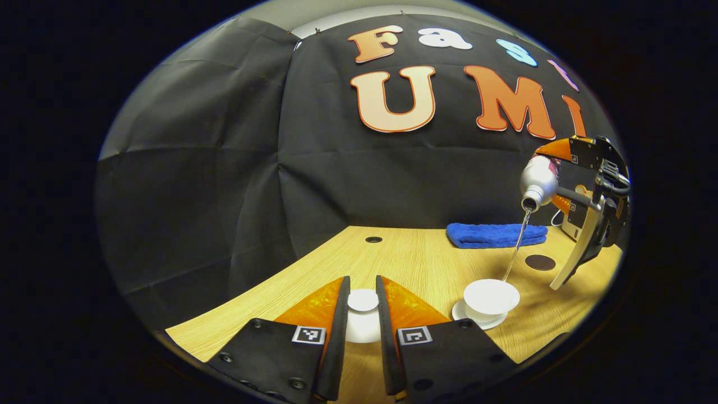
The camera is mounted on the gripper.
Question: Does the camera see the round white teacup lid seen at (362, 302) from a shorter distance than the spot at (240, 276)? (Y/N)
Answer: Y.

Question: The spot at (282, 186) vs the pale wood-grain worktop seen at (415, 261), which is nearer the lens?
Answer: pale wood-grain worktop seen at (415, 261)

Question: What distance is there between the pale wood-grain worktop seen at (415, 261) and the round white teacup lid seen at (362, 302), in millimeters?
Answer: 345

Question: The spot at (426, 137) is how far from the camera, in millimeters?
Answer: 545

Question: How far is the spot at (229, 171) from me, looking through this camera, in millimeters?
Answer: 425

